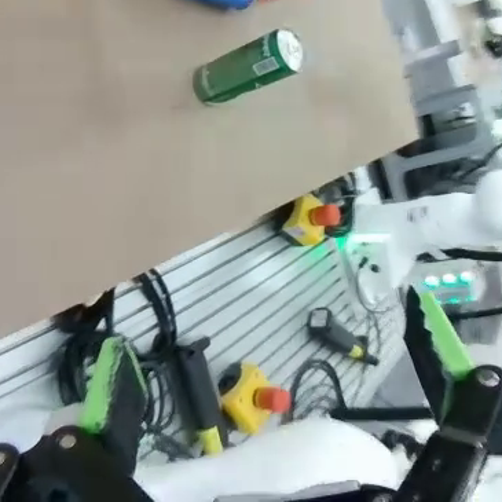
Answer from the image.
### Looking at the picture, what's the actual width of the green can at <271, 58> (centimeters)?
4.7 cm

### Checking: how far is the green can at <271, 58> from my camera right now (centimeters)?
48.7 cm

